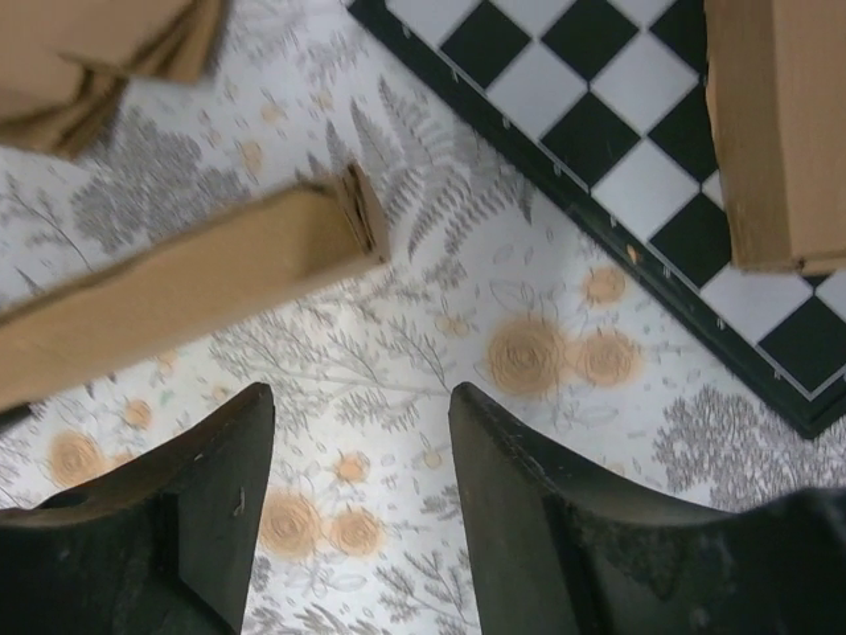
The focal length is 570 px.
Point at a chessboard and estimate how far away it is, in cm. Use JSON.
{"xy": [570, 76], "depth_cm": 28.0}
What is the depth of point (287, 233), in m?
0.177
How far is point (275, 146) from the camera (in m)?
0.331
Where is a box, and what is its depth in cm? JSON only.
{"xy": [294, 241], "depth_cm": 17.7}
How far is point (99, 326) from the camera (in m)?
0.198
